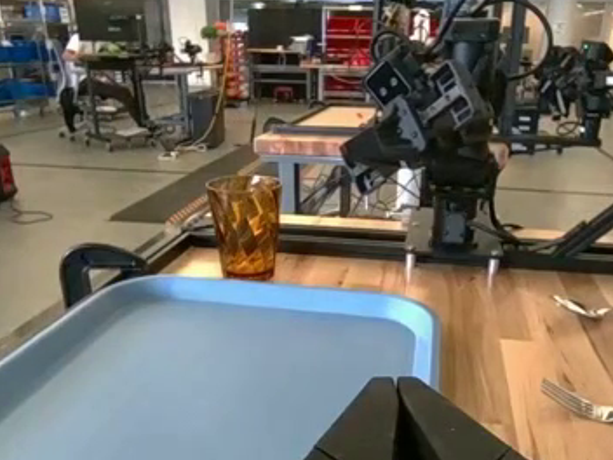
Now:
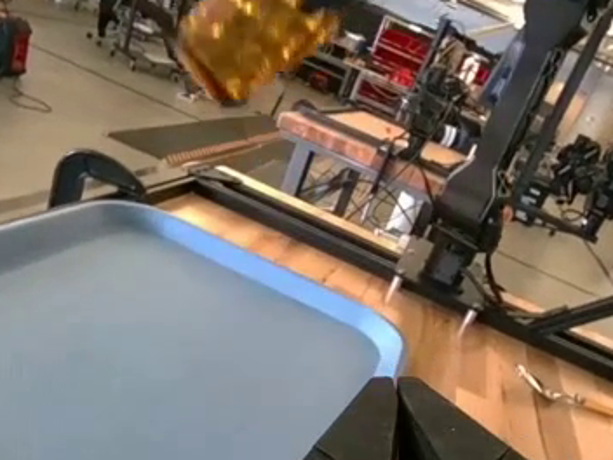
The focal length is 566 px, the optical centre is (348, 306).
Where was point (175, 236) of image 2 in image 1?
[185, 293]
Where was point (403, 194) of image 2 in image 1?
[400, 169]
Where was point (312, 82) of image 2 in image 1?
[279, 97]
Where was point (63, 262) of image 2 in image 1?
[92, 355]
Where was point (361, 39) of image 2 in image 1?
[308, 38]
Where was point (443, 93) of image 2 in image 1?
[398, 60]
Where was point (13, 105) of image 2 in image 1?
[17, 225]
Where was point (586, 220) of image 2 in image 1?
[583, 127]
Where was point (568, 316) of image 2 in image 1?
[590, 229]
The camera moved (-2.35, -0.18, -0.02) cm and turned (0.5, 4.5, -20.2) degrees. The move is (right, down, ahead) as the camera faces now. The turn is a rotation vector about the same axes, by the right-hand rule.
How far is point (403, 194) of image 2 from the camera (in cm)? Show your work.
Same point in image 1: (400, 169)
Lens distortion: small
Without the rotation = (400, 169) rotated by (-0.5, -4.5, 20.2) degrees = (399, 193)
Shift in x = 399 - 403 = -4 px, too small to triangulate
Depth ≈ 180.3 cm
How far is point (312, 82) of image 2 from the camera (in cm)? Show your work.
Same point in image 1: (279, 97)
Lens distortion: small
Without the rotation = (279, 97) rotated by (-0.5, -4.5, 20.2) degrees = (311, 82)
Shift in x = 311 - 312 = -1 px, too small to triangulate
Depth ≈ 480.1 cm
